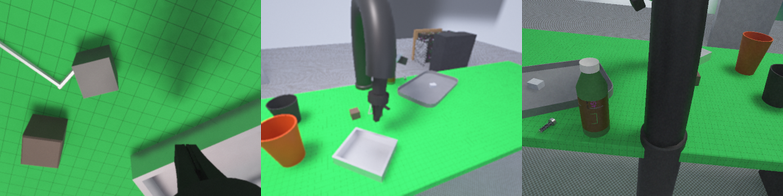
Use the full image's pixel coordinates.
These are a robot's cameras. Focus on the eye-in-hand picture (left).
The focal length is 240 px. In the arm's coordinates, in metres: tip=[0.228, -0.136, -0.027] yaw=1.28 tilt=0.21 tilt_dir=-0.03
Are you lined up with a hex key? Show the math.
Hex key: at (30, 64)
Spot straight below the gripper: (169, 112)
Error right in the picture ≈ -0.117 m
Error up in the picture ≈ 0.055 m
Picture right, in the arm's axes = (cos(yaw), sin(yaw)) = (cos(1.28), sin(1.28)) = (0.287, 0.958)
Picture up, in the arm's axes = (-sin(yaw), cos(yaw)) = (-0.958, 0.287)
Move = error right × picture right + error up × picture up = -0.117 × (0.287, 0.958) + 0.055 × (-0.958, 0.287) = (-0.086, -0.096) m
Target = tip + move = (0.228, -0.136) + (-0.086, -0.096) = (0.142, -0.232) m
Distance to move = √((-0.086)² + (-0.096)²) = 0.129 m
Lined up (within 0.02 m)? 0.129 ≥ 0.02, so no
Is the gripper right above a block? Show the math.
Block: at (96, 71)
Spot straight below the gripper: (169, 112)
Error right in the picture ≈ -0.063 m
Error up in the picture ≈ 0.058 m
Picture right, in the arm's axes = (cos(yaw), sin(yaw)) = (cos(1.28), sin(1.28)) = (0.287, 0.958)
Picture up, in the arm's axes = (-sin(yaw), cos(yaw)) = (-0.958, 0.287)
Move = error right × picture right + error up × picture up = -0.063 × (0.287, 0.958) + 0.058 × (-0.958, 0.287) = (-0.074, -0.044) m
Target = tip + move = (0.228, -0.136) + (-0.074, -0.044) = (0.154, -0.180) m
Distance to move = √((-0.074)² + (-0.044)²) = 0.086 m
Lined up (within 0.02 m)? 0.086 ≥ 0.02, so no
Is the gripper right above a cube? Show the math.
Cube: at (44, 141)
Spot straight below the gripper: (169, 112)
Error right in the picture ≈ -0.109 m
Error up in the picture ≈ 0.000 m
Picture right, in the arm's axes = (cos(yaw), sin(yaw)) = (cos(1.28), sin(1.28)) = (0.287, 0.958)
Picture up, in the arm's axes = (-sin(yaw), cos(yaw)) = (-0.958, 0.287)
Move = error right × picture right + error up × picture up = -0.109 × (0.287, 0.958) + 0.000 × (-0.958, 0.287) = (-0.031, -0.104) m
Target = tip + move = (0.228, -0.136) + (-0.031, -0.104) = (0.197, -0.240) m
Distance to move = √((-0.031)² + (-0.104)²) = 0.109 m
Lined up (within 0.02 m)? 0.109 ≥ 0.02, so no
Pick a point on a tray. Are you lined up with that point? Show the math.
Tray: at (233, 159)
Spot straight below the gripper: (169, 112)
Error right in the picture ≈ 0.073 m
Error up in the picture ≈ -0.062 m
Picture right, in the arm's axes = (cos(yaw), sin(yaw)) = (cos(1.28), sin(1.28)) = (0.287, 0.958)
Picture up, in the arm's axes = (-sin(yaw), cos(yaw)) = (-0.958, 0.287)
Move = error right × picture right + error up × picture up = 0.073 × (0.287, 0.958) + (-0.062) × (-0.958, 0.287) = (0.080, 0.052) m
Target = tip + move = (0.228, -0.136) + (0.080, 0.052) = (0.308, -0.084) m
Distance to move = √(0.080² + 0.052²) = 0.095 m
Lined up (within 0.02 m)? 0.095 ≥ 0.02, so no
